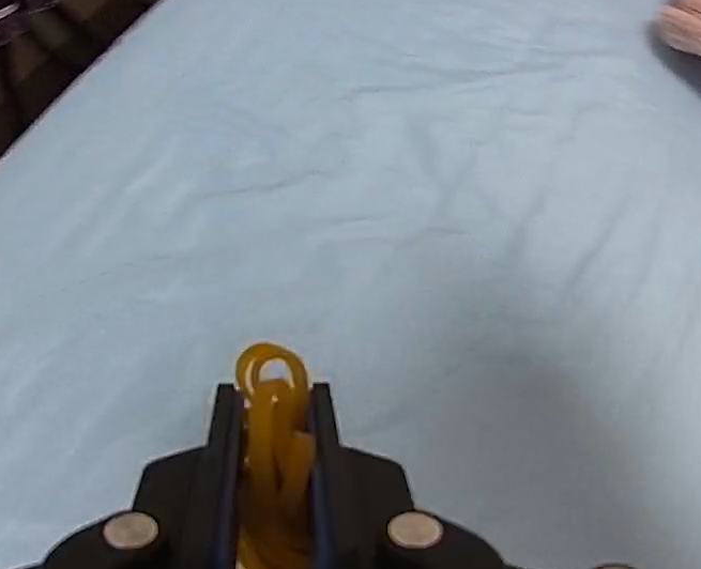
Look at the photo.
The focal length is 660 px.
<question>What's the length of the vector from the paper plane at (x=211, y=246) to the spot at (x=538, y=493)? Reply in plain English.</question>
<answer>I'd need a view that shows the paper plane, and this one doesn't.</answer>
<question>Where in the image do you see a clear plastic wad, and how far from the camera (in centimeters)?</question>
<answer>No clear plastic wad in view, so I can't say.</answer>
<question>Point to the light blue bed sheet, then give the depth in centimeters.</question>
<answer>(x=378, y=191), 56.1cm</answer>
